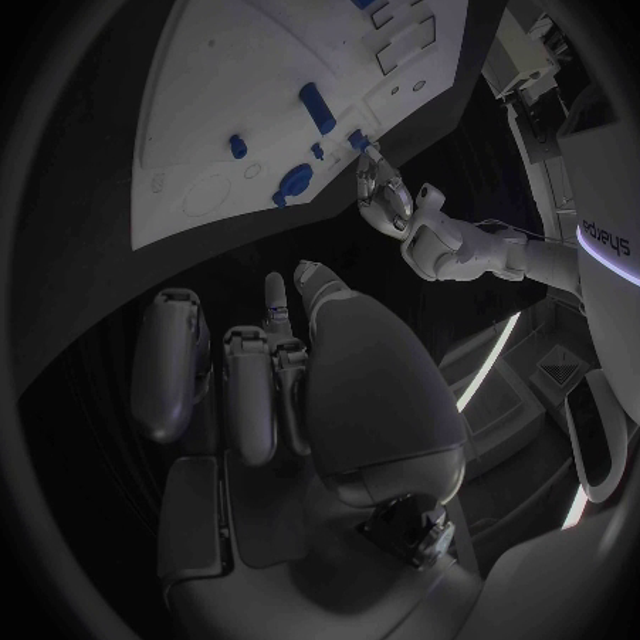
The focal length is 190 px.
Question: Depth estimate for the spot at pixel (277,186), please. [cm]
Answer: 28 cm

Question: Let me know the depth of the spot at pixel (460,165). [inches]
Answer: 35 in

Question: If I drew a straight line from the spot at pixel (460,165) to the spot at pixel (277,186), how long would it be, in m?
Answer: 1.35 m

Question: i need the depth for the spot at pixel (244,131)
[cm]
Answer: 13 cm

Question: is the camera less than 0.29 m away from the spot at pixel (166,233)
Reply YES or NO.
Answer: YES

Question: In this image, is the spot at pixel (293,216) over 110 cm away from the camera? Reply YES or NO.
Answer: NO

